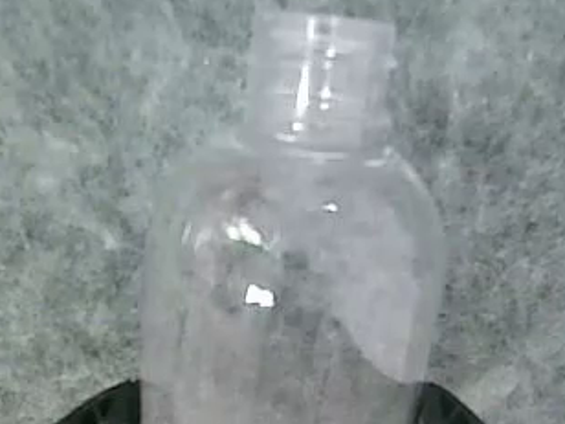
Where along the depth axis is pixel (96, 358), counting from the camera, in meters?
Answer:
0.142m
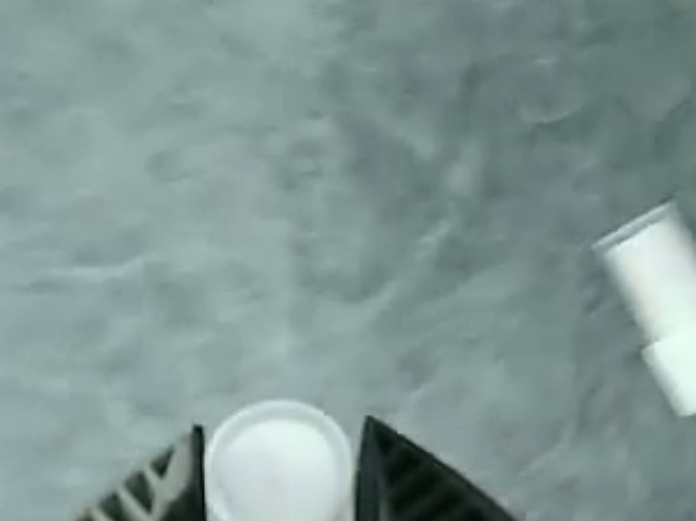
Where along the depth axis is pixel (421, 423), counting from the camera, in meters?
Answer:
0.241m
